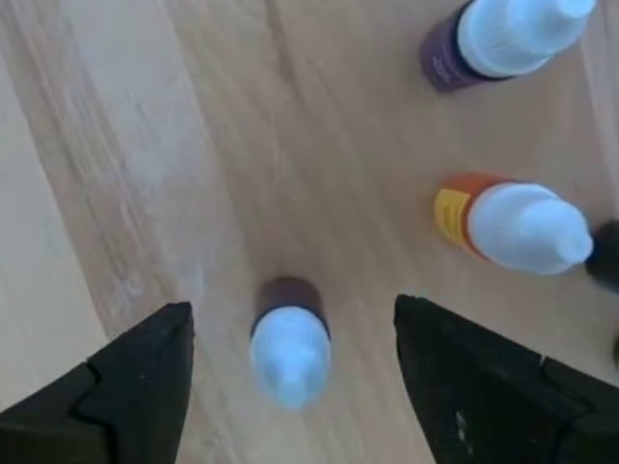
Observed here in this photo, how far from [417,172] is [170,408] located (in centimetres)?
8.1

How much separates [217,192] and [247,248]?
17 millimetres

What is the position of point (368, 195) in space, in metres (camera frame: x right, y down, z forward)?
(0.014, -0.009, 0.130)

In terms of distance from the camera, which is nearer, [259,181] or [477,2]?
[477,2]

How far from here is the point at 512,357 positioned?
0.08 metres

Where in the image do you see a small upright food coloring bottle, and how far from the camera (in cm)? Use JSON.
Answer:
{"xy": [286, 351], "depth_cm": 10.4}

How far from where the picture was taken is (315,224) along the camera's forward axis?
0.430 ft

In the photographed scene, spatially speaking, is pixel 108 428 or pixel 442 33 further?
pixel 442 33

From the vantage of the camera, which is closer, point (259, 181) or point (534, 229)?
point (534, 229)

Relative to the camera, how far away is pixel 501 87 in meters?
0.13

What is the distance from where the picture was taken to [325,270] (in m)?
0.13

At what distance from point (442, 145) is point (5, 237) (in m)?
0.12

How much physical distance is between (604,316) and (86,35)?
149 mm

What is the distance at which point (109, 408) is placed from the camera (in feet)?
0.20

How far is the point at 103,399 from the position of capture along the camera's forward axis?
0.202ft

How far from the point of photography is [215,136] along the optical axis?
126 millimetres

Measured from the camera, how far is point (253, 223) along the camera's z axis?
0.428ft

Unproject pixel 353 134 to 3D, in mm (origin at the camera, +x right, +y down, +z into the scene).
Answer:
(10, -24, 127)
